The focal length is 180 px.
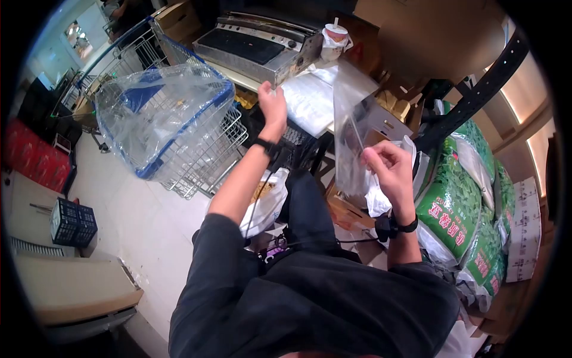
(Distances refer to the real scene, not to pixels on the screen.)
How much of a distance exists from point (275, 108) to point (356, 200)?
65.5cm

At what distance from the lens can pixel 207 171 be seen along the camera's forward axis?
69.3 cm

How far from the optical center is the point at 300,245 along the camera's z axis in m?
0.596

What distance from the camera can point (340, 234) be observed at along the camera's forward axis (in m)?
1.211

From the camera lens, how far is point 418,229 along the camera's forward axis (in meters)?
0.583

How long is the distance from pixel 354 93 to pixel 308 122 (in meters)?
0.236

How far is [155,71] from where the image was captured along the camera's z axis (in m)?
0.485

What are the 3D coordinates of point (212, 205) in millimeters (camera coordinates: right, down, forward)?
(-138, 54, 356)

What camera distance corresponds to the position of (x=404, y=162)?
25.4 centimetres

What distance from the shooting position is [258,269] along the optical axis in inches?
23.17

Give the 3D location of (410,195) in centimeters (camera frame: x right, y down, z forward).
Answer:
(22.5, 2.9, 26.0)

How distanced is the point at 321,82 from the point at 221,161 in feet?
1.616

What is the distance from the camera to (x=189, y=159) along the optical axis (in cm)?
53.0

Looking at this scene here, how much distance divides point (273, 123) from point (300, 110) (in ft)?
0.640

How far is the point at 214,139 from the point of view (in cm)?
57.0

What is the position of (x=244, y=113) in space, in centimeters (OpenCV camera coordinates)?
(-17.9, -33.0, 86.7)

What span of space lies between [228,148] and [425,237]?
91.3 cm
